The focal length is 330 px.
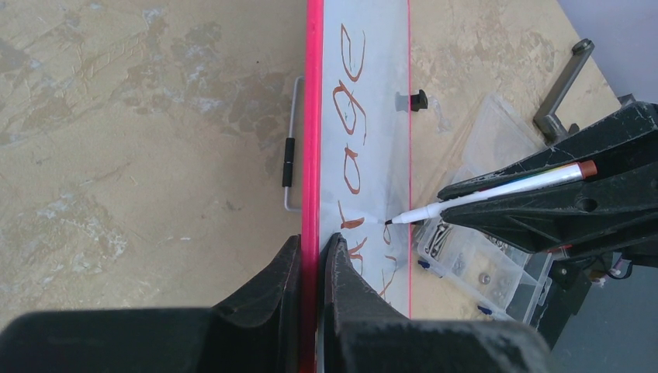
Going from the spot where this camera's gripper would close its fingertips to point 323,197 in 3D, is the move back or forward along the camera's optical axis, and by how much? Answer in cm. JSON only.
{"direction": "back", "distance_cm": 1.8}

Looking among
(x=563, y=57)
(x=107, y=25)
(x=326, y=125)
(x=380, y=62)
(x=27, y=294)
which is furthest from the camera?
(x=563, y=57)

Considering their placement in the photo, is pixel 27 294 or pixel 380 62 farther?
pixel 27 294

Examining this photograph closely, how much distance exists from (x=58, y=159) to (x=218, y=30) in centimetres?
19.8

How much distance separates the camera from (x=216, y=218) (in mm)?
341

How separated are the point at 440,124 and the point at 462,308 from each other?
251 millimetres

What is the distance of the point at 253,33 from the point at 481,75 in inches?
13.04

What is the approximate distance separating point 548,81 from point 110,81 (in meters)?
0.62

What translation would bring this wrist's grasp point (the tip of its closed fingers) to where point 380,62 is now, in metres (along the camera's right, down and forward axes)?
(0.041, -0.114, 0.088)

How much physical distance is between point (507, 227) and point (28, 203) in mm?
389

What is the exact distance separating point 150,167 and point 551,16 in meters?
0.66

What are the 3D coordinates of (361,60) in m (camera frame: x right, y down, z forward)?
(0.016, -0.074, 0.190)

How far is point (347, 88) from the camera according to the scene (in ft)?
0.54

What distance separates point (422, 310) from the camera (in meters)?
0.42

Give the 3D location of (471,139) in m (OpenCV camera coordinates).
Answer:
(0.196, -0.071, 0.475)

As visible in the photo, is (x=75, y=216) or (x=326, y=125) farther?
(x=75, y=216)

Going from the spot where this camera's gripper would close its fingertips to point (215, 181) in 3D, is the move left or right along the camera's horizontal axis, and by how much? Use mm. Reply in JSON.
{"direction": "left", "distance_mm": 115}

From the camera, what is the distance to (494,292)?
1.529ft

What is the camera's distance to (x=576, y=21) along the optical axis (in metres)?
0.58

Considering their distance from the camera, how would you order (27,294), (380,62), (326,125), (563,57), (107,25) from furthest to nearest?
1. (563,57)
2. (107,25)
3. (27,294)
4. (380,62)
5. (326,125)

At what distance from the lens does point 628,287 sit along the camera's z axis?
58.4 centimetres

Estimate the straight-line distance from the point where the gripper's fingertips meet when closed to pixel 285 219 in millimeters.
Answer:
224

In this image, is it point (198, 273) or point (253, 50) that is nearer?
point (198, 273)

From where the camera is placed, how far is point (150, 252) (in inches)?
12.47

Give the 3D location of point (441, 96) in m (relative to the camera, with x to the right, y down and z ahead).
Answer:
(0.148, -0.128, 0.459)

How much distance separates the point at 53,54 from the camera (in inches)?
11.76

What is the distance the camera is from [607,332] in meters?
0.55
